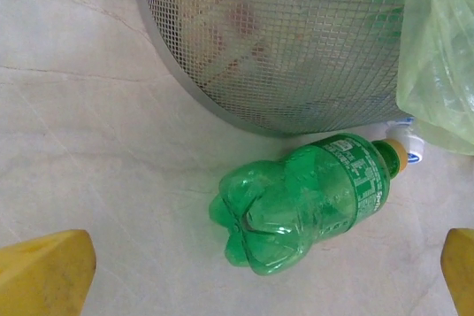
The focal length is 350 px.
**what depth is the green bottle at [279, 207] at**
approximately 7.2 inches

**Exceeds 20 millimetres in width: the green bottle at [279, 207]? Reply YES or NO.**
YES

